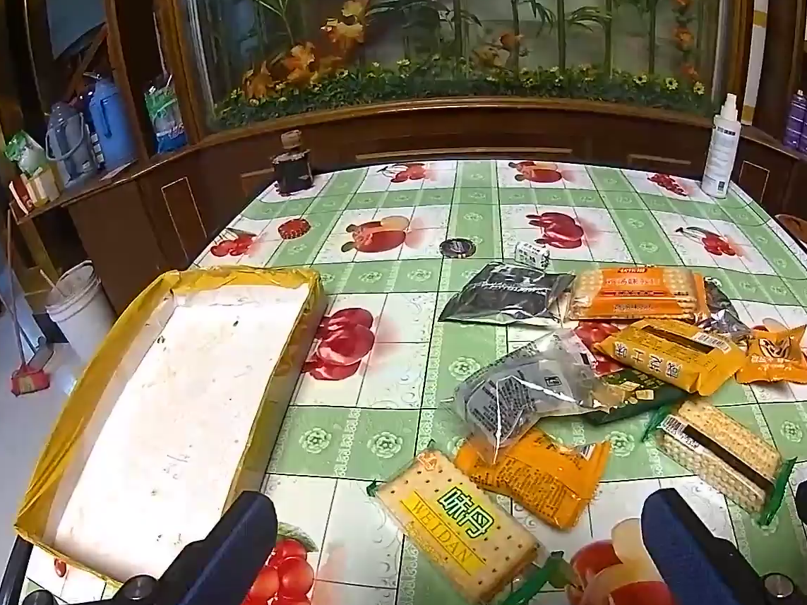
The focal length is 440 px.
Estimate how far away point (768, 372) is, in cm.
28.1
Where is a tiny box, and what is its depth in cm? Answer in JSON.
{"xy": [533, 253], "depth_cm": 40.3}
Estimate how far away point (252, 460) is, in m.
0.238
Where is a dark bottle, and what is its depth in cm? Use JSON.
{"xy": [293, 165], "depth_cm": 57.5}
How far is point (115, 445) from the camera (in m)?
0.268
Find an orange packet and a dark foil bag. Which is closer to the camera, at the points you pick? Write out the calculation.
Orange packet: pixel (536, 476), depth ≈ 23.0 cm
Dark foil bag: pixel (508, 299), depth ≈ 34.2 cm
Compare the depths: 23.0 < 34.2
Closer to the camera: orange packet
